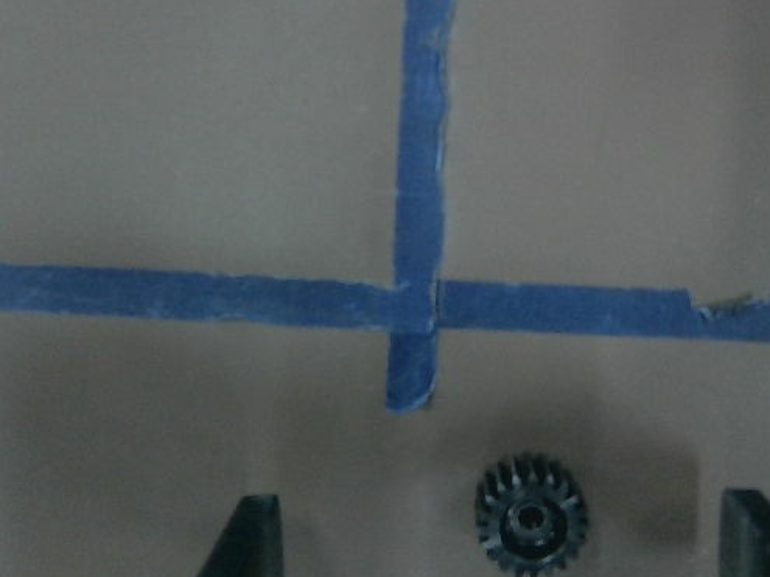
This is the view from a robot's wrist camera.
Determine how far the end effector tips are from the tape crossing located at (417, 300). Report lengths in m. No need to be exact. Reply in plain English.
That's about 0.05 m.
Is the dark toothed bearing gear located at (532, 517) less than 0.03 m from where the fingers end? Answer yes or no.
Yes.
